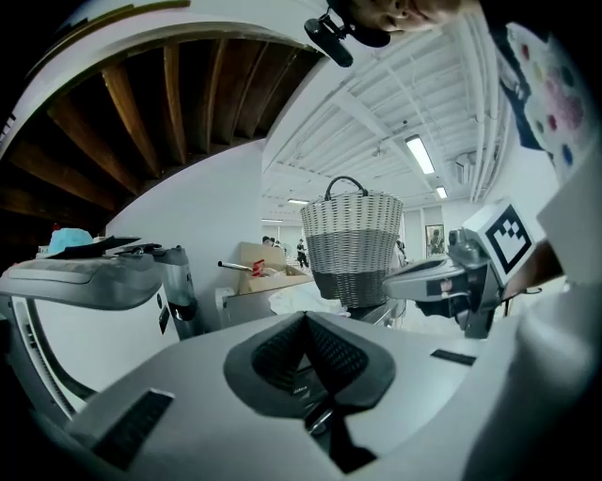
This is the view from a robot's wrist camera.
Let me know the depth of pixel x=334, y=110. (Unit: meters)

Its depth is about 1.339 m.

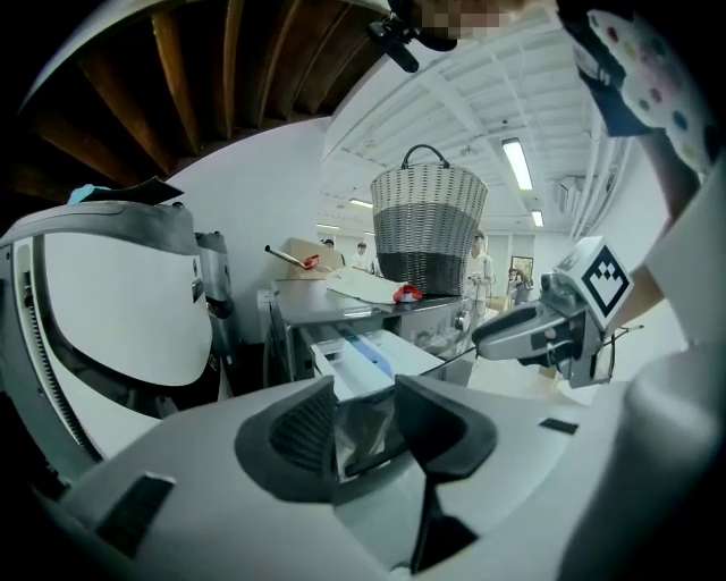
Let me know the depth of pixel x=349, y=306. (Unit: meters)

Its depth is about 0.348 m.

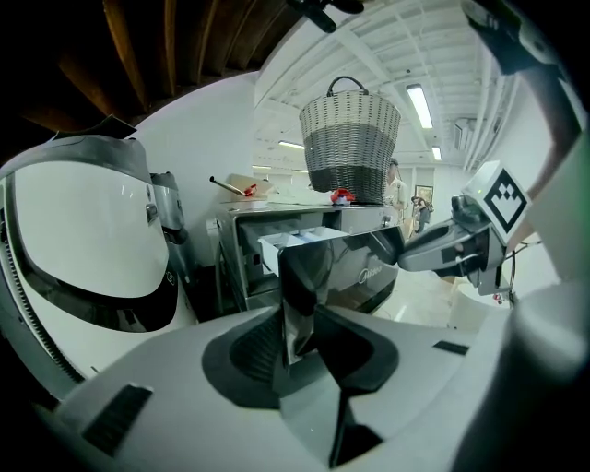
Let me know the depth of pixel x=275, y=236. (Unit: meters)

Its depth is about 0.233 m.

